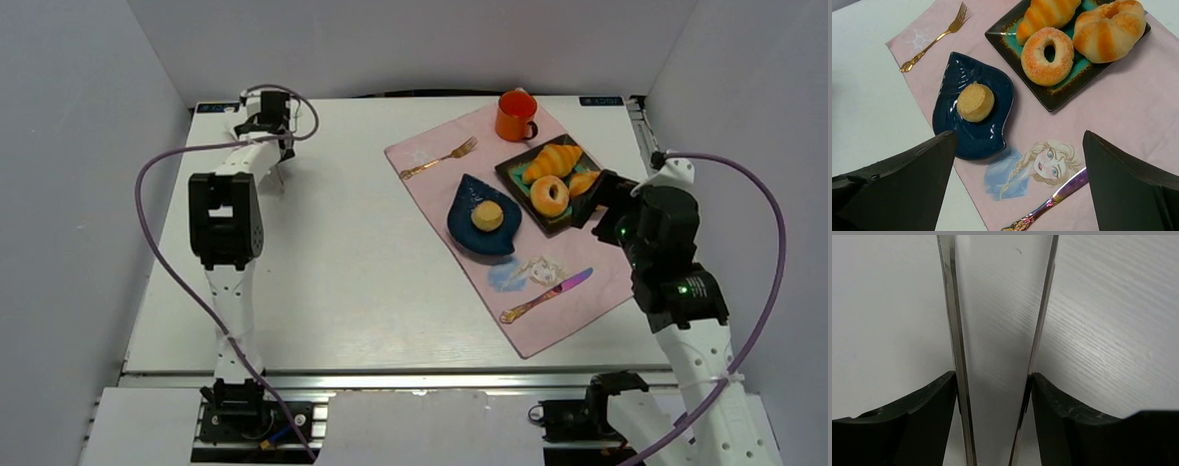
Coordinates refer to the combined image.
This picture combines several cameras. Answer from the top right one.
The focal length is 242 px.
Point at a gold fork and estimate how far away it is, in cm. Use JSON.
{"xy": [933, 43], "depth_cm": 51.7}
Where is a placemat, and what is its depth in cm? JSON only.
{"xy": [1153, 113], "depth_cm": 35.1}
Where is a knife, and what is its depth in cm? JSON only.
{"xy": [1044, 205], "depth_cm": 36.5}
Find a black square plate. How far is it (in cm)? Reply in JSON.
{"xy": [1049, 98], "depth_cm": 39.0}
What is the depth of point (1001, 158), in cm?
40.4
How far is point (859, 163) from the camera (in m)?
0.495
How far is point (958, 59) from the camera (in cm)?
45.2
